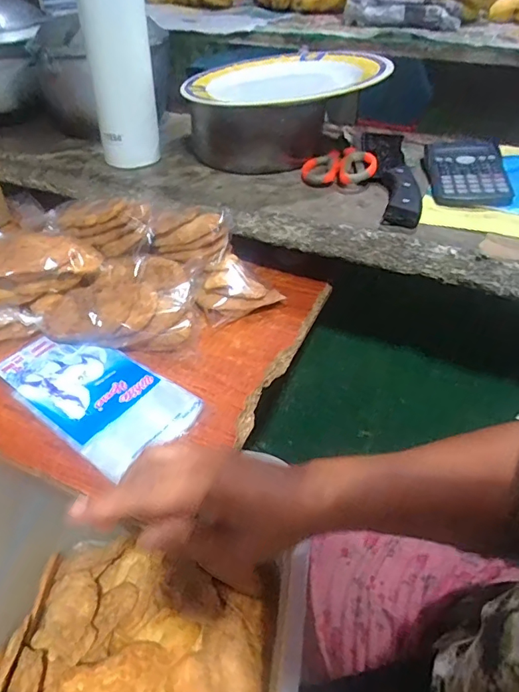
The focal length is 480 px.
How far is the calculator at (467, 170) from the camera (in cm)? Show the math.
Edges: (424, 173), (506, 173)
Physical size ≈ 9.3 cm
Apparent size = 506 - 424 = 82 px
Distance from the camera = focal length * physical size / apparent size = 480 * 9.3 / 82 = 54.4 cm
